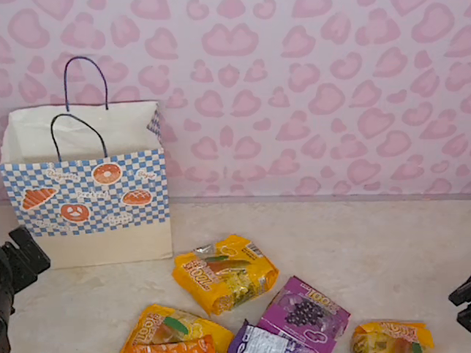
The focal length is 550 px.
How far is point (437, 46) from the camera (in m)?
0.991
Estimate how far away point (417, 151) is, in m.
1.171
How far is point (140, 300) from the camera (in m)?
1.064
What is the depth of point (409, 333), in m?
0.961
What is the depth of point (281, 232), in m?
1.189
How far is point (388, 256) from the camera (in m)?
1.140
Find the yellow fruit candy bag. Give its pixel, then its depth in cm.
(156, 324), 95.9 cm
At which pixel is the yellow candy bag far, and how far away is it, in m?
(225, 273), 1.030 m
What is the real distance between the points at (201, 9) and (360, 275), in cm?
59.1
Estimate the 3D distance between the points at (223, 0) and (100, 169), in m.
0.356
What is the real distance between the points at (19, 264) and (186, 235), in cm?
51.8
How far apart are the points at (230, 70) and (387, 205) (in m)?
0.480
